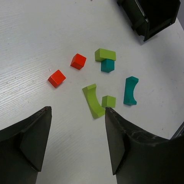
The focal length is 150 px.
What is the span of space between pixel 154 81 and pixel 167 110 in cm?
10.4

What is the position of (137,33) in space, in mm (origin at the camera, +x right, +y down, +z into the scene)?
(145, -190, 495)

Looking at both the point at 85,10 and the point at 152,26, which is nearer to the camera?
the point at 85,10

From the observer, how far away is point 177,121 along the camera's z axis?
1.694 ft

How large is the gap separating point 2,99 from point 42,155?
20.5 centimetres

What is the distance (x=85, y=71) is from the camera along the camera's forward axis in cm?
37.5

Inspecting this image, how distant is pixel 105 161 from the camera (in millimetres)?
353

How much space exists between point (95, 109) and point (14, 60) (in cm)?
20.5

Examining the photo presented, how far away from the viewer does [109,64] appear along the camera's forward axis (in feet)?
1.261

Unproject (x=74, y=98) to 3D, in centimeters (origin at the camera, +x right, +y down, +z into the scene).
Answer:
(-4.0, 1.5, 34.6)

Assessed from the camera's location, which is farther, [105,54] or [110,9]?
[110,9]

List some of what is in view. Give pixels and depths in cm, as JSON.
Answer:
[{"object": "teal arch", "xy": [130, 91], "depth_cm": 42.3}, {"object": "small lime cube", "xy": [108, 101], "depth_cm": 36.3}, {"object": "lime arch", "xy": [93, 100], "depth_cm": 35.7}, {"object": "black bin", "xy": [151, 15], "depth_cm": 48.5}, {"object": "lime bar", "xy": [105, 55], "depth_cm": 38.4}, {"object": "teal cube", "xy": [107, 66], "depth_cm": 38.1}]

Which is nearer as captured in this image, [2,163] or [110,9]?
[2,163]

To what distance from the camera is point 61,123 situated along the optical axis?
1.045 ft

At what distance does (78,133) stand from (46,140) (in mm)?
209

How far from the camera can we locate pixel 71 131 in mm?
327

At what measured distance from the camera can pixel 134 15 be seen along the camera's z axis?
1.486ft

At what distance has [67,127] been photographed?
0.324 meters
